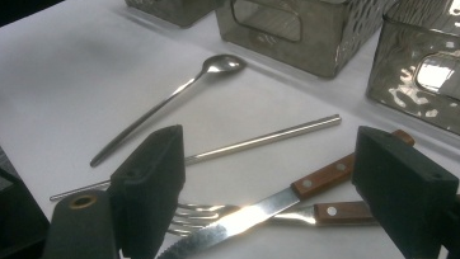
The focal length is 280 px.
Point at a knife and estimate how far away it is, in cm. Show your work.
Position in the image: (328, 177)
Edges: (244, 207), (253, 225)
Apparent span = √((253 − 244)² + (225 − 207)²) = 20 px
Actual span ≈ 1.3 cm
Depth = focal length × actual span ÷ apparent span = 280 × 1.3 ÷ 20 = 18.2 cm
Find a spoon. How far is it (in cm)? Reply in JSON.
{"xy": [223, 64], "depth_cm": 29.0}
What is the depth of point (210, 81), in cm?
28.8
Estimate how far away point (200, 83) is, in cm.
28.8
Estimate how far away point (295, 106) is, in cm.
25.1
